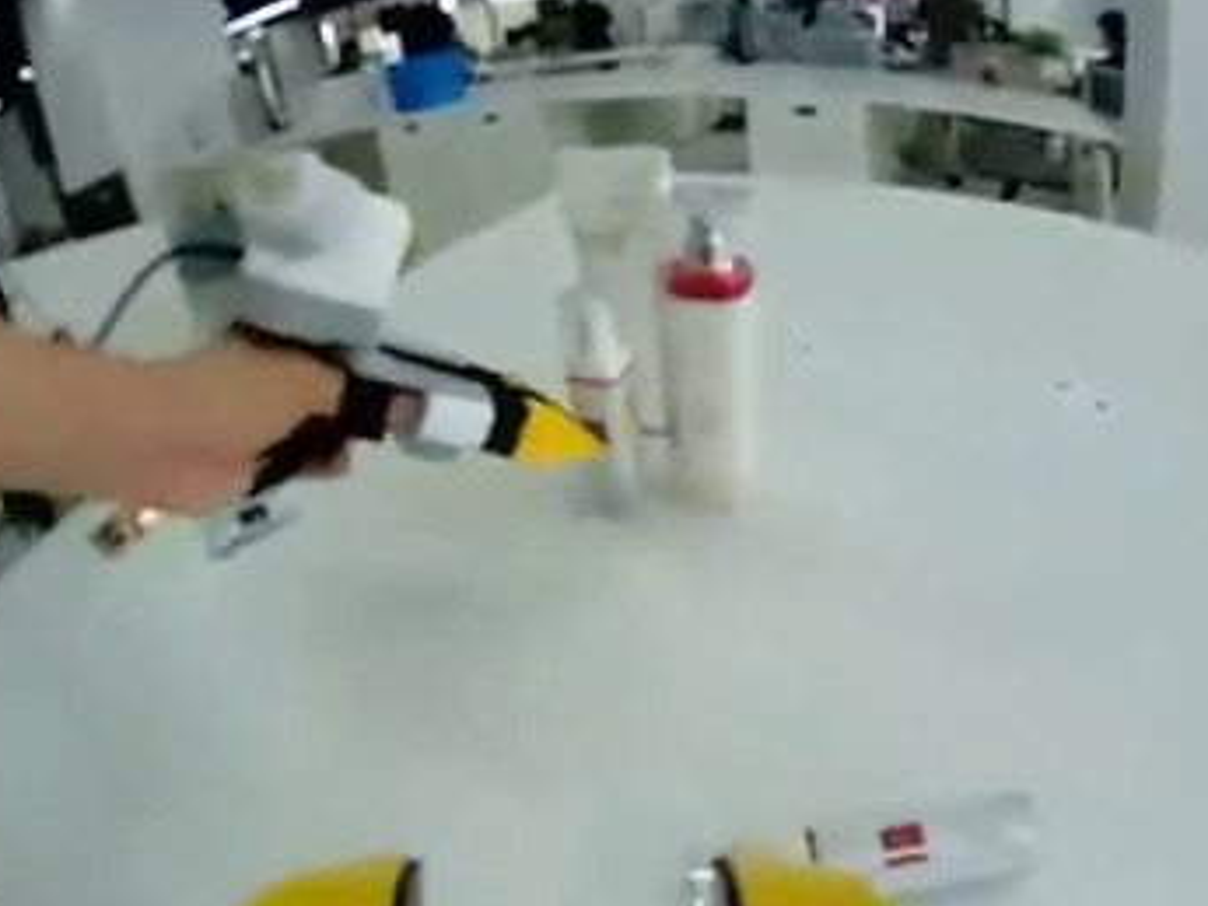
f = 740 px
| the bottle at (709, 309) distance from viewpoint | 32 centimetres |
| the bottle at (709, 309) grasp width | 4 centimetres |
